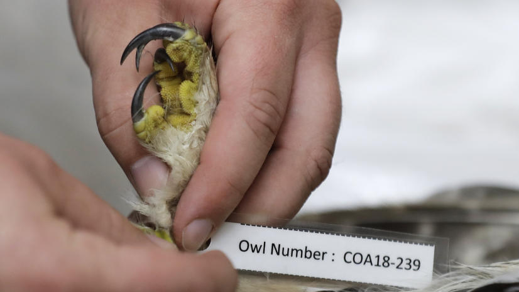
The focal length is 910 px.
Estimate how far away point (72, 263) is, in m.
0.202
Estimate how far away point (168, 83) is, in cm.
30.2
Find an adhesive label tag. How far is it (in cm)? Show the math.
Position in the image: (326, 254)
Edges: (211, 241), (431, 267)
Apparent size = √((431 − 211)² + (267 − 241)²) = 222 px
True size ≈ 7.0 cm
Depth = focal length × true size / apparent size = 910 × 7.0 / 222 = 28.7 cm
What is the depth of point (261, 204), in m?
0.305
